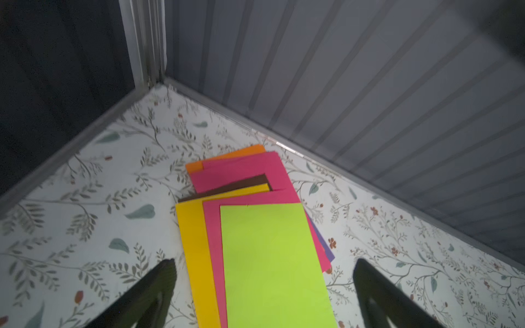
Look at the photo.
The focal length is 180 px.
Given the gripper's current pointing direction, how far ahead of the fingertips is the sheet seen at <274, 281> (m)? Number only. 0.094
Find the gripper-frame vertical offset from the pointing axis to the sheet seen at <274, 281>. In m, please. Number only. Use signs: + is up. -0.160
